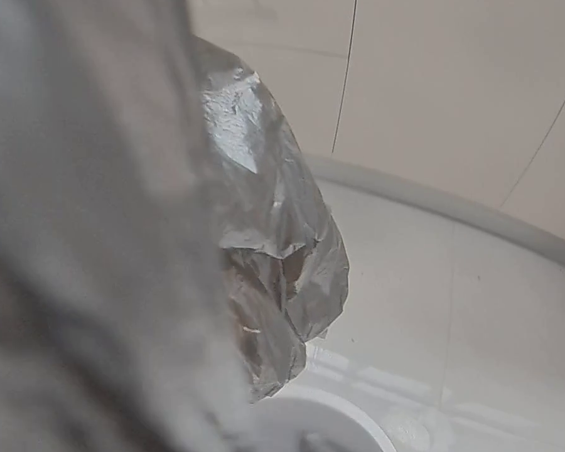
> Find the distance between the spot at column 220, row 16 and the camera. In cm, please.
55.5cm
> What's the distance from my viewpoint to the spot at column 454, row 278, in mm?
694mm
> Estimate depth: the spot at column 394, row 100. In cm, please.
59.4cm
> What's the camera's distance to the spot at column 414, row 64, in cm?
53.5cm
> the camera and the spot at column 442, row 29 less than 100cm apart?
yes
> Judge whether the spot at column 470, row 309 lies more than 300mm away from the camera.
yes
